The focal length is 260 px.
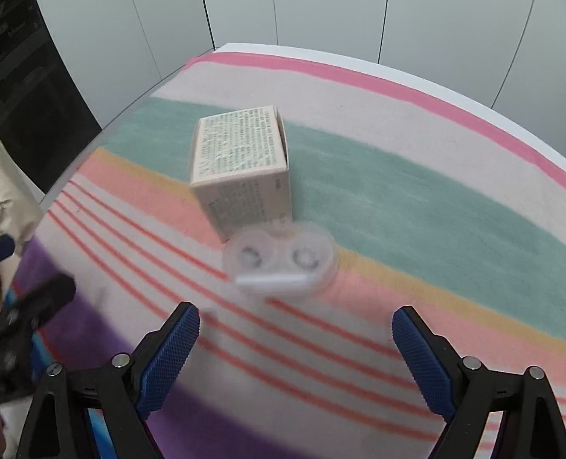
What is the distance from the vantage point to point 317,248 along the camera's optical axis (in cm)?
13.5

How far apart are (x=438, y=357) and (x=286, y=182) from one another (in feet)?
0.298

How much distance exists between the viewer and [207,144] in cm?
11.6

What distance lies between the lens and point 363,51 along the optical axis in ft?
2.683

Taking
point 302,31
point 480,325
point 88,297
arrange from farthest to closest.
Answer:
point 302,31
point 88,297
point 480,325

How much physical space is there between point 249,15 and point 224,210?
1.256 meters

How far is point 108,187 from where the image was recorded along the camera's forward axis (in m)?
0.181

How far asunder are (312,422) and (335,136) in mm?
185

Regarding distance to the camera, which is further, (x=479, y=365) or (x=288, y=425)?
(x=288, y=425)

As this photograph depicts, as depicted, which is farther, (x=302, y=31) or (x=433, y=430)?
(x=302, y=31)

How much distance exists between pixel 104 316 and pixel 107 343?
1.8 centimetres

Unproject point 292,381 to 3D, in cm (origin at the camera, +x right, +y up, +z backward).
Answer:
(0.4, -7.3, -11.0)

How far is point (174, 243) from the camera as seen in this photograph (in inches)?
5.95

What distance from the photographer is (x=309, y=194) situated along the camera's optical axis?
0.528 ft

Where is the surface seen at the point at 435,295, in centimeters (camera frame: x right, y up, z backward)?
(8.3, -3.6, -12.3)

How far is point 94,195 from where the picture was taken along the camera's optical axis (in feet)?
0.586

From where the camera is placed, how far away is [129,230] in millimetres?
159

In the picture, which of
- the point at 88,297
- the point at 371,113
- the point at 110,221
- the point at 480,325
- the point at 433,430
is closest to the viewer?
the point at 433,430

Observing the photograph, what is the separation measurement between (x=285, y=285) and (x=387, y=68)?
0.267m

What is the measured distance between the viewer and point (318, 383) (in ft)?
0.357

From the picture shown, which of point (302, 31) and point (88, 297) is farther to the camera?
point (302, 31)

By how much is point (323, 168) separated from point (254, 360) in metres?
0.124

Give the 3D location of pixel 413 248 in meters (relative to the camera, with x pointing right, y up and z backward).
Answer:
(0.075, -0.011, -0.138)
